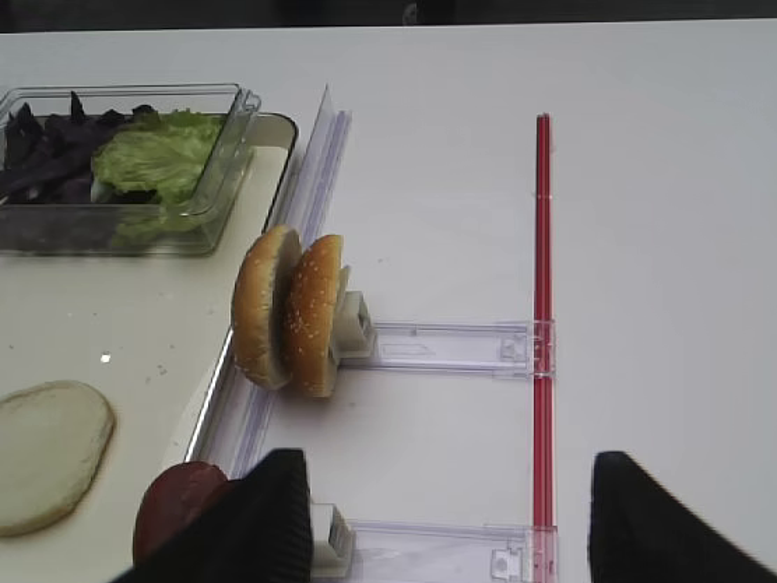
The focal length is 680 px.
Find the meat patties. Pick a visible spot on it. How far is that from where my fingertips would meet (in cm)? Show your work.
Where the fingertips would meet: at (448, 454), depth ≈ 12.2 cm
Meat patties: at (175, 508), depth ≈ 30.4 cm
Forward = object depth − fingertip depth = 30.4 − 12.2 = 18.2 cm
Right of the fingertips ≈ -12.2 cm
Down from the fingertips ≈ 6.1 cm
Straight-line distance = √(forward² + right² + down²) = √(18.2² + (-12.2)² + 6.1²) = 22.7 cm
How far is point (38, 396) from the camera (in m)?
0.398
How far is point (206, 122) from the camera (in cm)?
51.6
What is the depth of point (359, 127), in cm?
55.4
